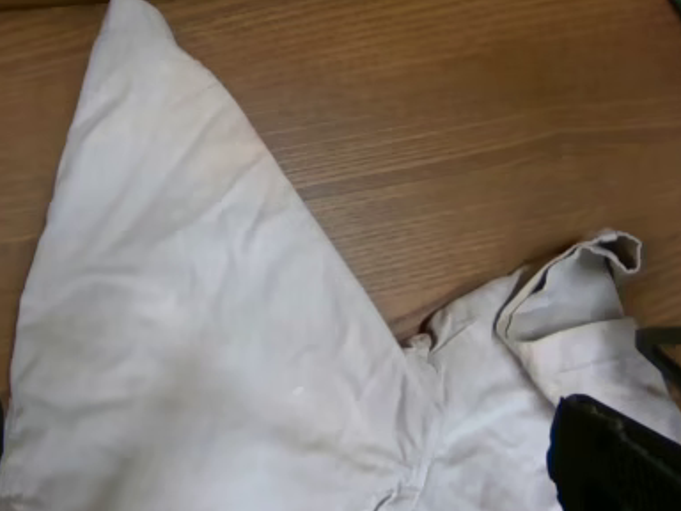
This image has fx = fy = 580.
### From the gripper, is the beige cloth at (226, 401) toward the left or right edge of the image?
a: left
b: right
a

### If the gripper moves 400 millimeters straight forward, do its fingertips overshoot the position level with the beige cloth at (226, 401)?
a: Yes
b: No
a

